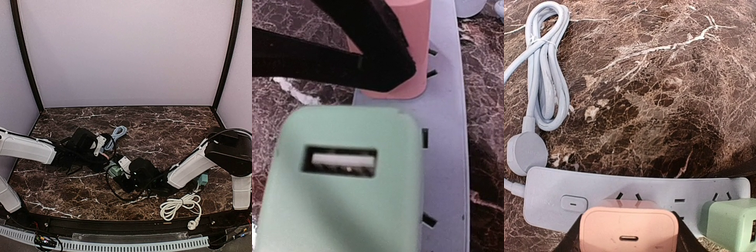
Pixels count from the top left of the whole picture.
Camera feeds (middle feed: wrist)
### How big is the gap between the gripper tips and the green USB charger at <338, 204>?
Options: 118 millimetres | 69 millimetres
69 millimetres

